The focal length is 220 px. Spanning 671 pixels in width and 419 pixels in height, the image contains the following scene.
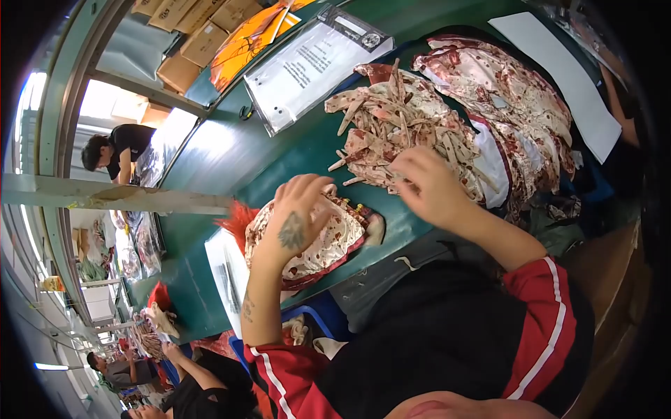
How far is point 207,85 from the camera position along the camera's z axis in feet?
2.27

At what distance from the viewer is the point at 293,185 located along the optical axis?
0.33 meters

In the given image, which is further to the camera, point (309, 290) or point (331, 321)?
point (331, 321)

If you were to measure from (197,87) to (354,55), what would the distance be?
763mm

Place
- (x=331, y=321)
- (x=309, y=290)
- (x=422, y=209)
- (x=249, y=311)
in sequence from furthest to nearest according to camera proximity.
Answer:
1. (x=331, y=321)
2. (x=309, y=290)
3. (x=249, y=311)
4. (x=422, y=209)

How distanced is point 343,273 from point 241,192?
36.1 centimetres

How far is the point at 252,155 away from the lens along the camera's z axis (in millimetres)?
573

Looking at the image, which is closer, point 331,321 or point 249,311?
point 249,311

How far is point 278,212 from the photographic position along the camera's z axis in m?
0.32

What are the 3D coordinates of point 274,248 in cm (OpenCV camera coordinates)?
(-8.1, 4.9, 30.6)

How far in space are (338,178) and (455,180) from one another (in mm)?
267

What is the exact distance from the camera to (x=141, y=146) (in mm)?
930

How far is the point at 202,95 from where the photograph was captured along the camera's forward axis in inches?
27.21

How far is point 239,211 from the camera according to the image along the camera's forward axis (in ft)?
1.56

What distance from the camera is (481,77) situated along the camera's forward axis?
0.961 ft

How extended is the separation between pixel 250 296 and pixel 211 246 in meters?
0.37

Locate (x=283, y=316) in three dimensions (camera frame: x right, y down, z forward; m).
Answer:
(-0.147, 0.324, 0.622)

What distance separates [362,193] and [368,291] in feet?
0.79

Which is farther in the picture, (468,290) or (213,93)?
(213,93)

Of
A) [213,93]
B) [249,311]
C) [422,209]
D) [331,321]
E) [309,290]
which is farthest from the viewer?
[213,93]

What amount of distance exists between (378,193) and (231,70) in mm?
733

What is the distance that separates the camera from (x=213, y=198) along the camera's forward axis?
1.612ft

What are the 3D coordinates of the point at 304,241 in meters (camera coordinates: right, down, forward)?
(-0.037, 0.039, 0.314)
